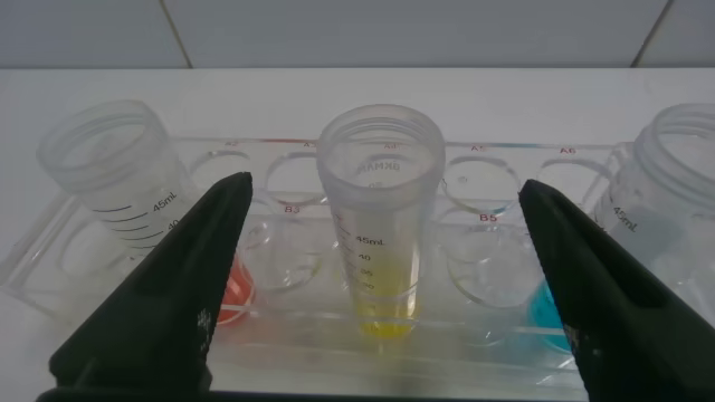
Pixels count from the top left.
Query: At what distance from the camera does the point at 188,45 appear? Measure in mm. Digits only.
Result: 329
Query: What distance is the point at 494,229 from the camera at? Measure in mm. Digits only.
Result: 192
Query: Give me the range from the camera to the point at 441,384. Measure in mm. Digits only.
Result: 164
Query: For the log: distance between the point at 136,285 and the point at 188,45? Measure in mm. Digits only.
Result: 320
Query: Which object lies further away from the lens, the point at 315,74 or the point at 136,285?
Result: point at 315,74
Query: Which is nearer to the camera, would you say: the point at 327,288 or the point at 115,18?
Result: point at 327,288
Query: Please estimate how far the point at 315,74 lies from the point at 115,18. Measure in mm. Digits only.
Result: 182
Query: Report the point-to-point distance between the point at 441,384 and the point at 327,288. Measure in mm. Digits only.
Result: 68
